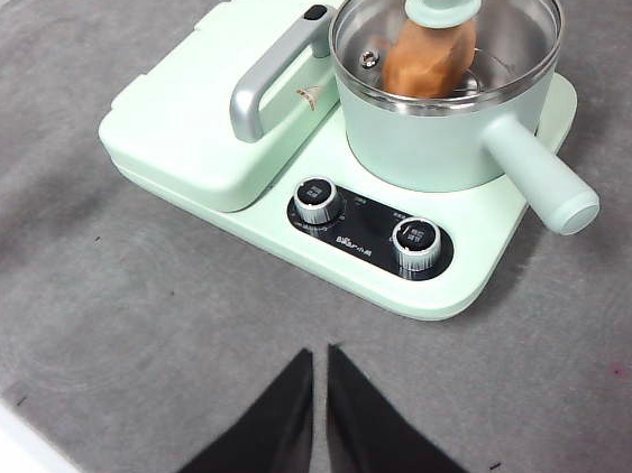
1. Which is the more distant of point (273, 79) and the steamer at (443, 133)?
point (273, 79)
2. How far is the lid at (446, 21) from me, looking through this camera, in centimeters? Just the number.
33.5
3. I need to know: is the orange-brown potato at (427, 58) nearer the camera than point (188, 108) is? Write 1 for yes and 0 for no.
1
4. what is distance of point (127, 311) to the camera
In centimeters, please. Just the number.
44.2
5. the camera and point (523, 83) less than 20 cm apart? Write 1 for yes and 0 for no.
0
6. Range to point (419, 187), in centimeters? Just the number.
38.9
